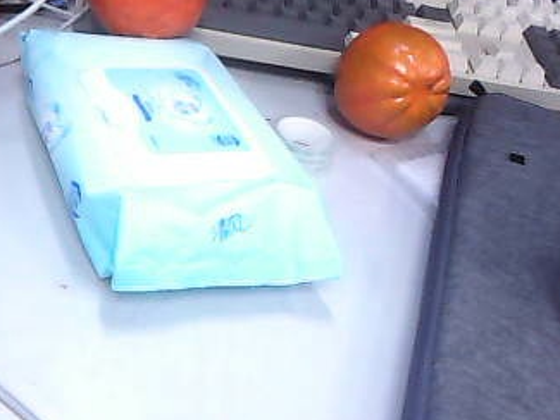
[request] Give the depth of the surface at column 352, row 216 relative to the camera. Use meters. Just the number.
[reply] 0.461
[request] Is it more than 0.2 m from the camera to the surface at column 274, row 214?
[reply] Yes
[request] How far away from the viewer does the surface at column 464, row 159 sit? Use meters. Just the number.
[reply] 0.497
